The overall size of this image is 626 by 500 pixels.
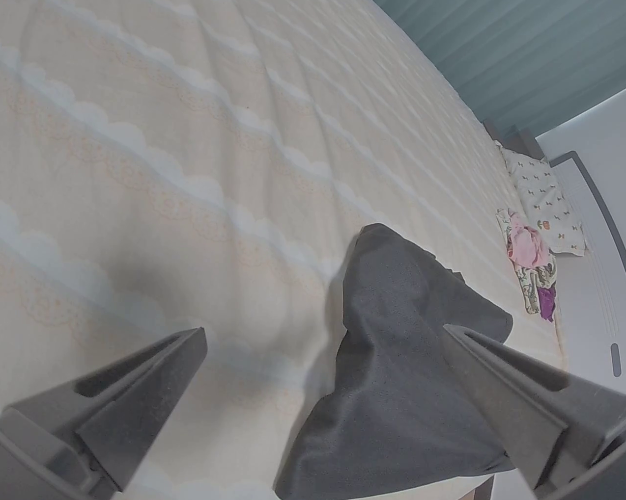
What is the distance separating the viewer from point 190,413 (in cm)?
11.0

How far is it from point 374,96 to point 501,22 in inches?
56.56

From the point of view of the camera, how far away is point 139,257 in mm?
115

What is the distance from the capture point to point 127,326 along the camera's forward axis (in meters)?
0.10

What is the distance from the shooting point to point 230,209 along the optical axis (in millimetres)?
152

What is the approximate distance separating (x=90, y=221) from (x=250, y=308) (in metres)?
0.10

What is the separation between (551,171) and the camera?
1154 millimetres

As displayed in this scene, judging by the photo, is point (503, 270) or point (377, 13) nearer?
point (503, 270)

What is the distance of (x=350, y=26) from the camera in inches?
16.06

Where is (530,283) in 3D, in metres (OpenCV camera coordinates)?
(0.591, 0.114, 0.571)

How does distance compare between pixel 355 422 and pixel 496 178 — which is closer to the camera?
pixel 355 422

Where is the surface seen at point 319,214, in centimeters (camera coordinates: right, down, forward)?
(0.5, -2.7, 19.8)

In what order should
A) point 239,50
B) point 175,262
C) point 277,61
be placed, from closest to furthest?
point 175,262
point 239,50
point 277,61

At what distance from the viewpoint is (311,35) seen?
28.7 centimetres

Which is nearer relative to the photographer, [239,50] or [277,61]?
[239,50]

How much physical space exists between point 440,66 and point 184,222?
1.72 meters

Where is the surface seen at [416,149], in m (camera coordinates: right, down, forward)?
(0.170, -0.160, 0.375)

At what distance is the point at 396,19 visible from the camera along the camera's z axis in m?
1.00

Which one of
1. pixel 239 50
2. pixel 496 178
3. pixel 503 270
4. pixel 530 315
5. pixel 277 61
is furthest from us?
pixel 496 178

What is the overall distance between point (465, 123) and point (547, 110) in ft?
4.02

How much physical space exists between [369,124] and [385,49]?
40.2cm

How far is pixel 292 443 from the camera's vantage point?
0.444 ft

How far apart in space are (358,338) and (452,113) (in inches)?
33.87
